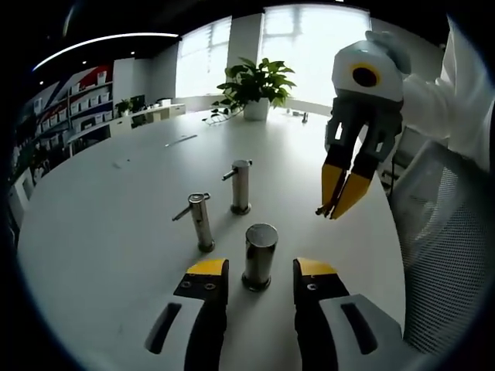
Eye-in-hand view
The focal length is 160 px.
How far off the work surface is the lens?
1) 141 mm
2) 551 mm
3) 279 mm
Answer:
1)
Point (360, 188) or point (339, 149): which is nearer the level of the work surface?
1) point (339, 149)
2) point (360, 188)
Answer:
2)
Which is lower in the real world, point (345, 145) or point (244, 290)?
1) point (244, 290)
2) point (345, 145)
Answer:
1)
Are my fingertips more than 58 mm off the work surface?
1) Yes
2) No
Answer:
2)
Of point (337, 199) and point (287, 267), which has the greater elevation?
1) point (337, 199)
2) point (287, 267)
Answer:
1)
